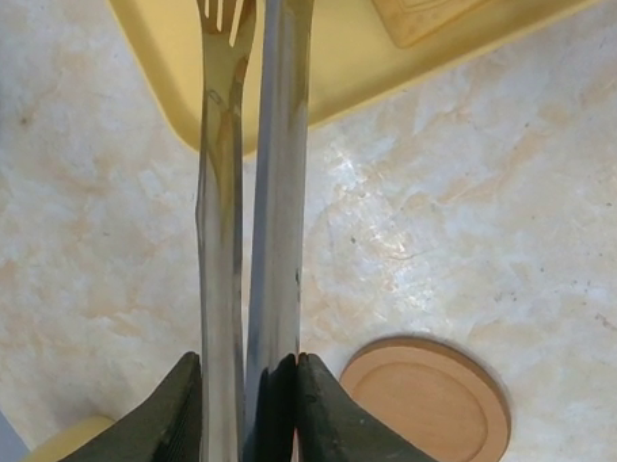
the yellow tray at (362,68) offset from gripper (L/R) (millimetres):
47 right
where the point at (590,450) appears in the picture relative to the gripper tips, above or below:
below
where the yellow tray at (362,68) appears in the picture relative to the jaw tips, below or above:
above
